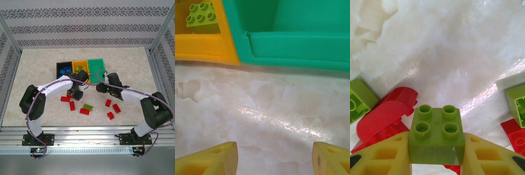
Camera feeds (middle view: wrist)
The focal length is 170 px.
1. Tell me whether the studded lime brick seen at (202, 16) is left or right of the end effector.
left
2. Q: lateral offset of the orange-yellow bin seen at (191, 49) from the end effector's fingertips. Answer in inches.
left 3.3 inches
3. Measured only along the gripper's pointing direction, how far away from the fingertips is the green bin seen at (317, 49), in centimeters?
5.3 centimeters
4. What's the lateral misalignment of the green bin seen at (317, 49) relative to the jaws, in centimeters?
right 3.1 centimeters
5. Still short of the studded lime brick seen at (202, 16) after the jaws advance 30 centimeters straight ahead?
no
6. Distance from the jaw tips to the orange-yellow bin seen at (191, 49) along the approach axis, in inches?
4.2 inches
